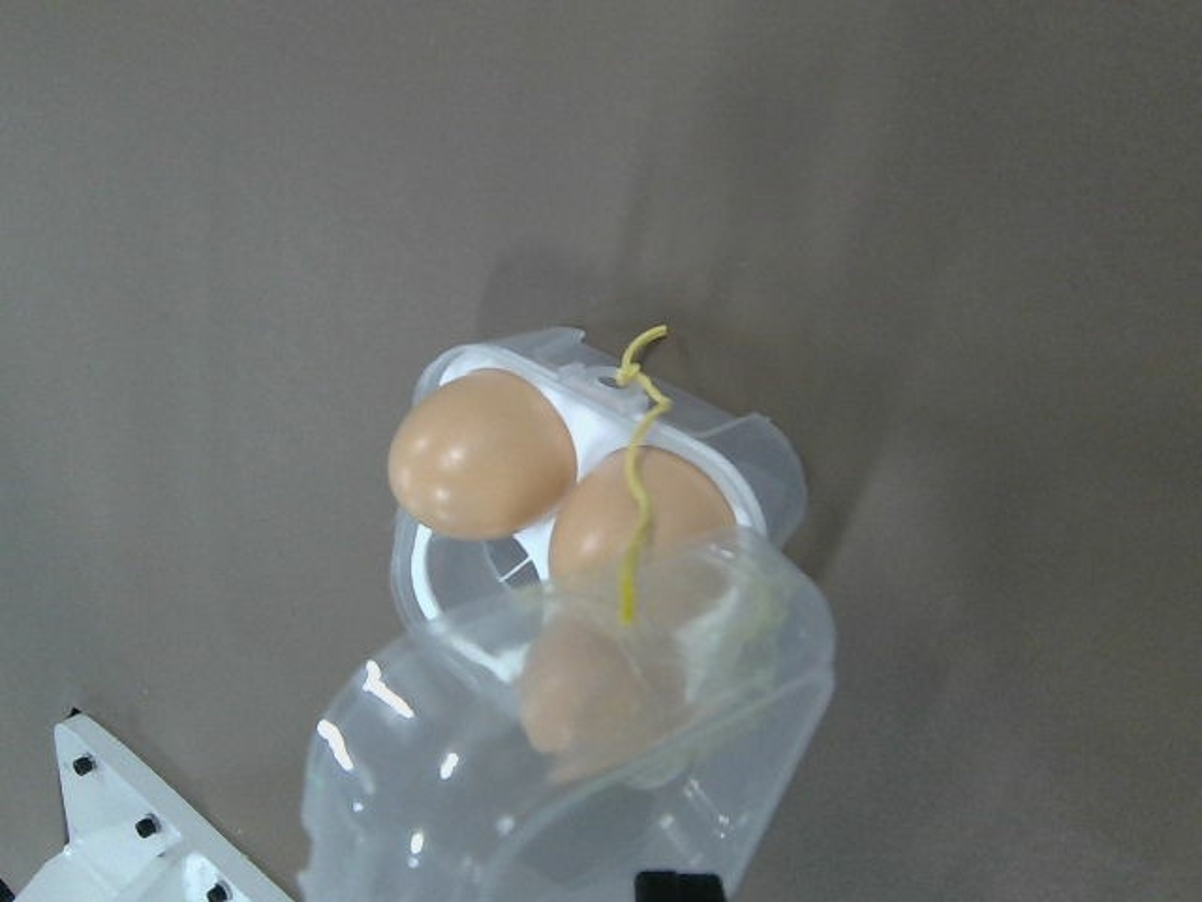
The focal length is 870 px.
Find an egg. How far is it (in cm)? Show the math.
Location: (481, 459)
Edges: (405, 509), (554, 409)
Size in the image = sqrt((554 - 405)^2 + (509 - 409)^2) = 179 px
Actual size: about 4.2 cm
Depth = focal length * actual size / size in the image = 870 * 4.2 / 179 = 20.4 cm
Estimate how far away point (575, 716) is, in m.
0.159
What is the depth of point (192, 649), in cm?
41.9
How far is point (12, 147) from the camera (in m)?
0.370
